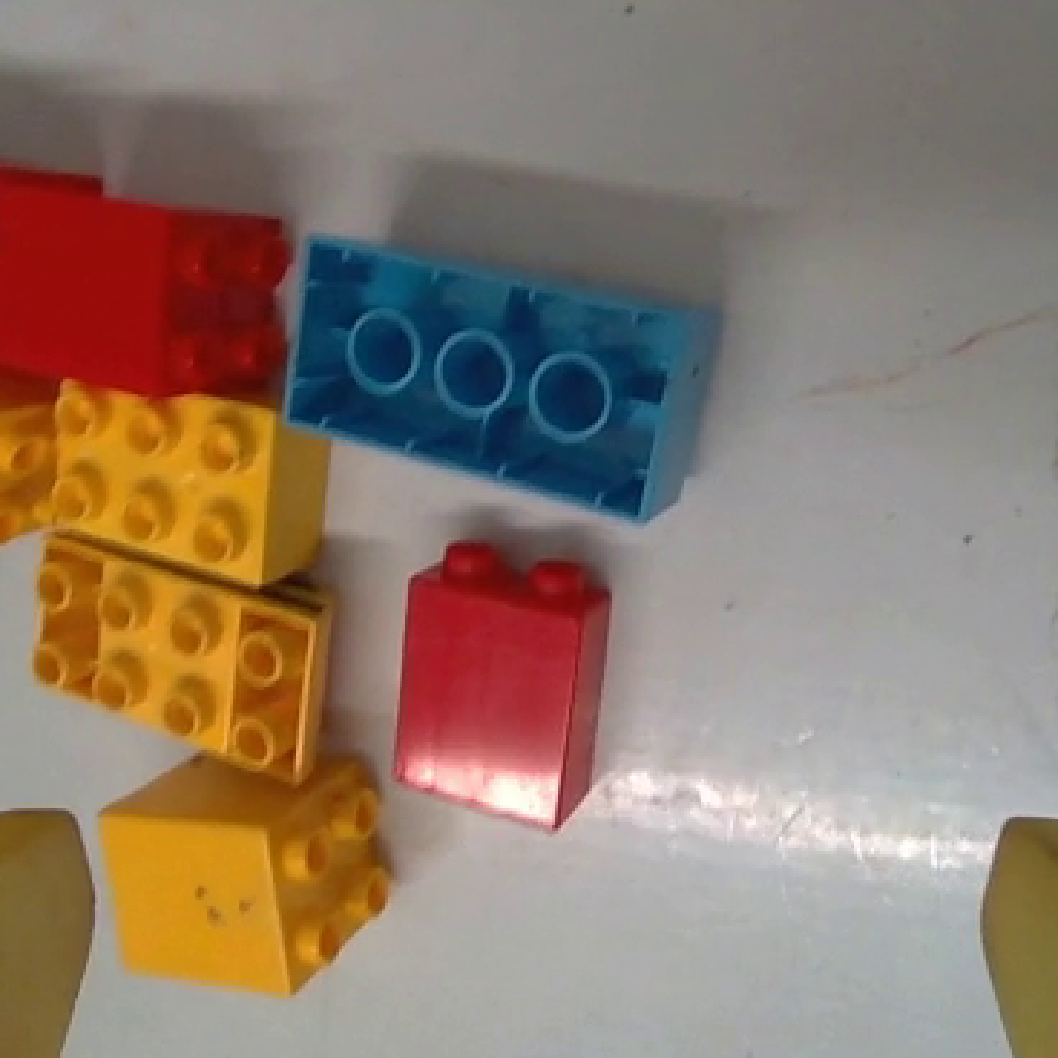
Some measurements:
the red lego at (507, 648) real width (centimetres): 3.4
grip width for the small yellow brick at (205, 484) (centimetres): 3.0
the small yellow brick at (205, 484) major axis length (centimetres): 5.0
measured depth of the small yellow brick at (205, 484) (centimetres): 19.9
the red lego at (507, 648) camera depth (centimetres): 18.5
